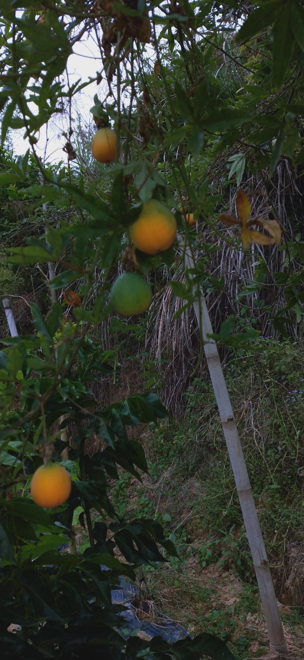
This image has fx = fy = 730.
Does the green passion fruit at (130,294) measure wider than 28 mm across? yes
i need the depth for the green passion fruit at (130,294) about 1010 mm
